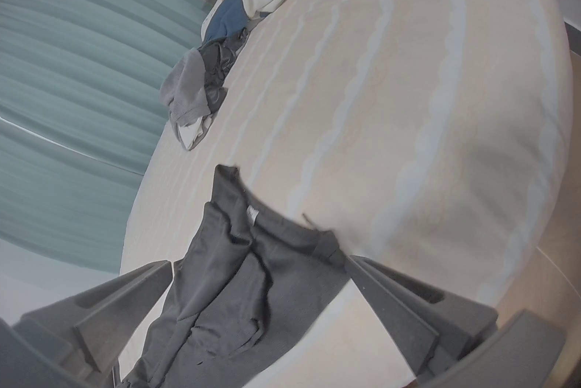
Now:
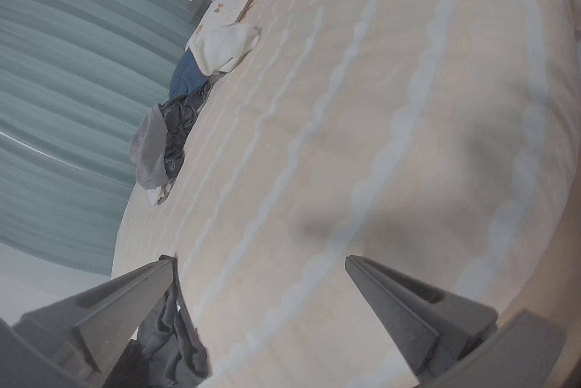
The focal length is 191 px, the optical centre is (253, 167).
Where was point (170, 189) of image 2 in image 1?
[209, 125]
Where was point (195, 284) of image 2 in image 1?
[285, 167]
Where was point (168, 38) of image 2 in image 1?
[180, 24]
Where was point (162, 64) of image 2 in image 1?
[175, 48]
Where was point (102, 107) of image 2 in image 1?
[113, 92]
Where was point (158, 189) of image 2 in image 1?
[198, 122]
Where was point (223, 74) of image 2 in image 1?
[266, 15]
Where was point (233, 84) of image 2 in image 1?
[282, 13]
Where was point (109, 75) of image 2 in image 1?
[121, 59]
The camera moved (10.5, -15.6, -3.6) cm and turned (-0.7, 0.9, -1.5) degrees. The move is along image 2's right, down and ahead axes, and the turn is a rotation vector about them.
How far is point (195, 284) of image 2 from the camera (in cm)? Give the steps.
In image 1: (285, 167)
Lens distortion: too large to triangulate
Estimated depth ≈ 22.4 cm
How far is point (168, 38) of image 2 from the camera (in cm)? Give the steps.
In image 1: (180, 24)
Lens distortion: too large to triangulate
Estimated depth ≈ 125.7 cm
